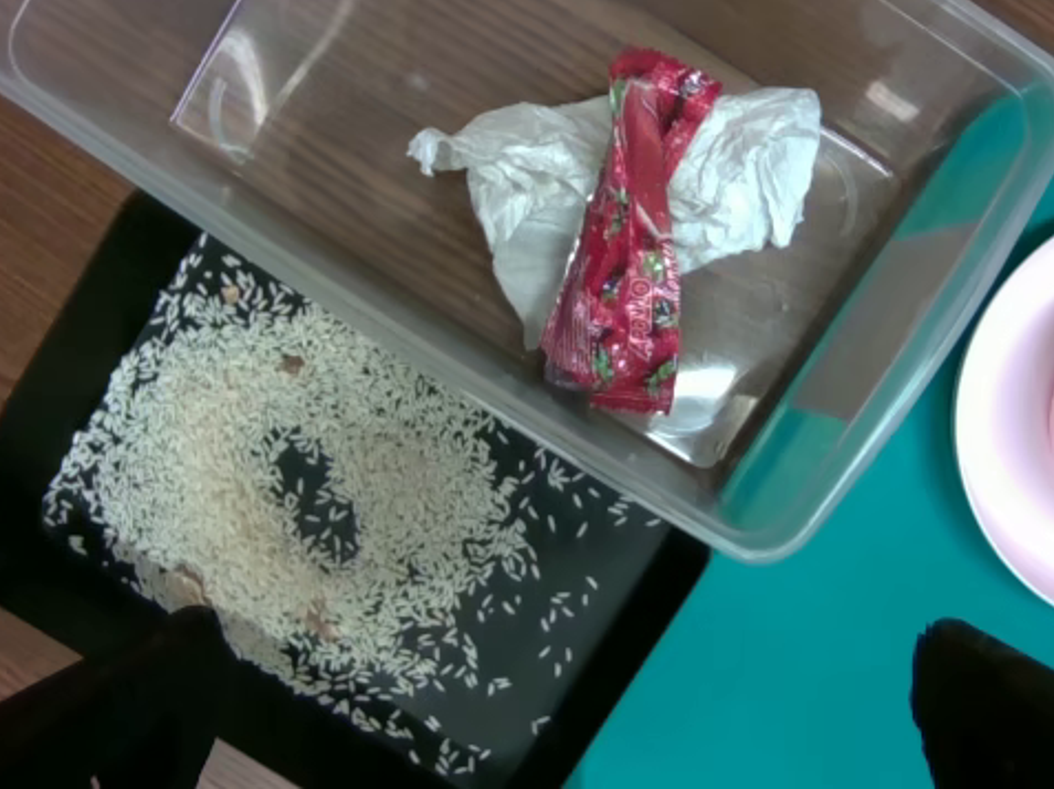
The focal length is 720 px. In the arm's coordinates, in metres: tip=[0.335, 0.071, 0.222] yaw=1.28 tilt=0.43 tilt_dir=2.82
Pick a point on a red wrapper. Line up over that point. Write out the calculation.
Red wrapper: at (613, 323)
Where the gripper would land: (565, 457)
Gap right in the picture ≈ 0.017 m
Gap up in the picture ≈ 0.055 m
Picture right, in the arm's axes = (cos(yaw), sin(yaw)) = (cos(1.28), sin(1.28)) = (0.287, 0.958)
Picture up, in the arm's axes = (-sin(yaw), cos(yaw)) = (-0.958, 0.287)
Move = gap right × picture right + gap up × picture up = 0.017 × (0.287, 0.958) + 0.055 × (-0.958, 0.287) = (-0.048, 0.032) m
Goal = tip + move = (0.335, 0.071) + (-0.048, 0.032) = (0.287, 0.103) m
Distance to move = √((-0.048)² + 0.032²) = 0.058 m
Lined up before the move (within 0.02 m)? 0.058 ≥ 0.02, so no
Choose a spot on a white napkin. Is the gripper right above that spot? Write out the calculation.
White napkin: at (531, 149)
Where the gripper would land: (565, 457)
Gap right in the picture ≈ -0.013 m
Gap up in the picture ≈ 0.118 m
Picture right, in the arm's axes = (cos(yaw), sin(yaw)) = (cos(1.28), sin(1.28)) = (0.287, 0.958)
Picture up, in the arm's axes = (-sin(yaw), cos(yaw)) = (-0.958, 0.287)
Move = gap right × picture right + gap up × picture up = -0.013 × (0.287, 0.958) + 0.118 × (-0.958, 0.287) = (-0.117, 0.021) m
Goal = tip + move = (0.335, 0.071) + (-0.117, 0.021) = (0.218, 0.092) m
Distance to move = √((-0.117)² + 0.021²) = 0.119 m
Lined up (within 0.02 m)? 0.119 ≥ 0.02, so no
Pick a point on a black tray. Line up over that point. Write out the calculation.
Black tray: at (54, 588)
Where the gripper would land: (565, 457)
Gap right in the picture ≈ -0.223 m
Gap up in the picture ≈ -0.060 m
Picture right, in the arm's axes = (cos(yaw), sin(yaw)) = (cos(1.28), sin(1.28)) = (0.287, 0.958)
Picture up, in the arm's axes = (-sin(yaw), cos(yaw)) = (-0.958, 0.287)
Move = gap right × picture right + gap up × picture up = -0.223 × (0.287, 0.958) + (-0.060) × (-0.958, 0.287) = (-0.007, -0.231) m
Goal = tip + move = (0.335, 0.071) + (-0.007, -0.231) = (0.328, -0.160) m
Distance to move = √((-0.007)² + (-0.231)²) = 0.231 m
Lined up before the move (within 0.02 m)? 0.231 ≥ 0.02, so no
